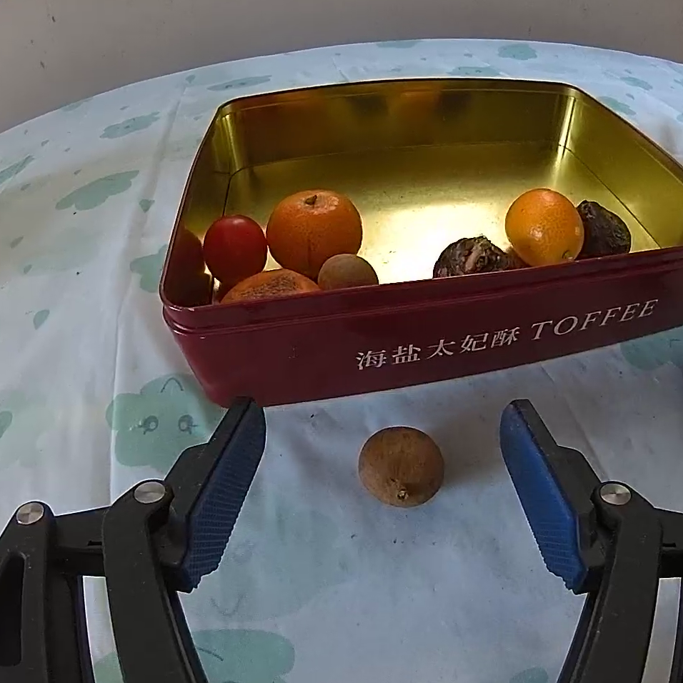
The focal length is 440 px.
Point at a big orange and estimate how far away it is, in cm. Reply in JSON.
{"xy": [313, 227], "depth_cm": 18.1}
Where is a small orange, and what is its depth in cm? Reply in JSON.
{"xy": [544, 223], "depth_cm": 18.5}
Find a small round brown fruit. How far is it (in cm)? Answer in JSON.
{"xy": [401, 462], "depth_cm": 11.6}
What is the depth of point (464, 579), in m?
0.109
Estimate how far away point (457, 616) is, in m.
0.100
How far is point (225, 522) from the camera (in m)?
0.082
